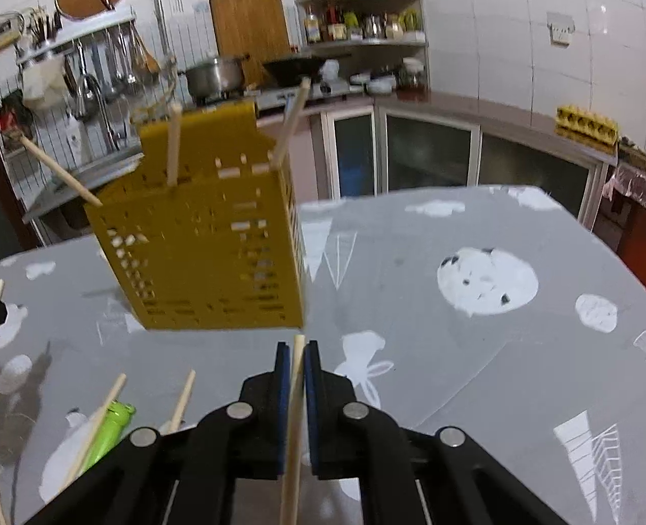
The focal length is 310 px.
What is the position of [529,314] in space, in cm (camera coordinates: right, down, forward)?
(18.4, 4.4, 23.1)

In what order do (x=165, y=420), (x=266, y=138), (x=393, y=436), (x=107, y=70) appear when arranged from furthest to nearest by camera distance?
(x=107, y=70), (x=266, y=138), (x=165, y=420), (x=393, y=436)

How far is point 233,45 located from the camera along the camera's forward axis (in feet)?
4.289

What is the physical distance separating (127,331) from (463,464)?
0.293 metres

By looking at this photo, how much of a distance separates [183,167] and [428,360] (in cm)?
25.1

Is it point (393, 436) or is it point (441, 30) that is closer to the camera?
point (393, 436)

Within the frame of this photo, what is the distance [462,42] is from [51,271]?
1.978m

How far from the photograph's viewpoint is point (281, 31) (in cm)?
142.0

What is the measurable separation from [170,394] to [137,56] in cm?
152.5

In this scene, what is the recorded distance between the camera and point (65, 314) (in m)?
0.268

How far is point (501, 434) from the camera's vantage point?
154 mm

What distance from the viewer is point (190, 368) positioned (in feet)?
0.713

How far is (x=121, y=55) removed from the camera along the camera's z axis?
3.194ft

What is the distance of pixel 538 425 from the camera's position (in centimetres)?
15.2

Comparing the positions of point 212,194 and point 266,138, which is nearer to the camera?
point 212,194

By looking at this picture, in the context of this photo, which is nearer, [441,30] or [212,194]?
[212,194]

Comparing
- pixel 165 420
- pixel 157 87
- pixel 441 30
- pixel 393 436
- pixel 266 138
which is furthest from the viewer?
pixel 441 30

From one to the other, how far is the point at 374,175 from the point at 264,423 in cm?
160.8

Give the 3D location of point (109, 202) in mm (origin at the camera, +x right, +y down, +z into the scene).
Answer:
(-147, -43, 179)

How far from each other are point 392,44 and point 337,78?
1.398 ft

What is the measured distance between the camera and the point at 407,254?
12.23 inches

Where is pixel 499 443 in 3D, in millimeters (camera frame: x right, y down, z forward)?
(114, 111, 150)

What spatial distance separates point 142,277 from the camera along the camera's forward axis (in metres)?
0.219
